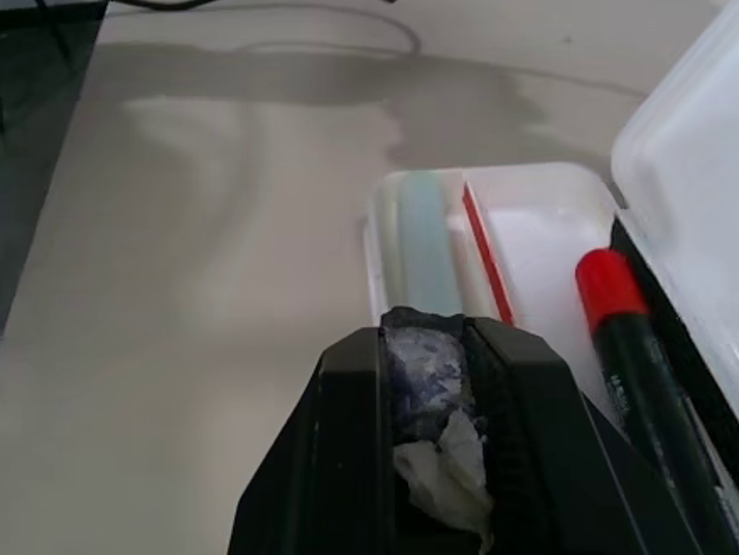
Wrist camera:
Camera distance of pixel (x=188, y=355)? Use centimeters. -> About 20.1 cm.
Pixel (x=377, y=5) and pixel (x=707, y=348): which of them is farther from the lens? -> Pixel (x=377, y=5).
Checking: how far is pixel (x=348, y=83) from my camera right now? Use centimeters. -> About 32.5 cm.
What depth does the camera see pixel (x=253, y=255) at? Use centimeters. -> About 23.4 cm.
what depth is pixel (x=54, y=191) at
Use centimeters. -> About 26.5 cm.
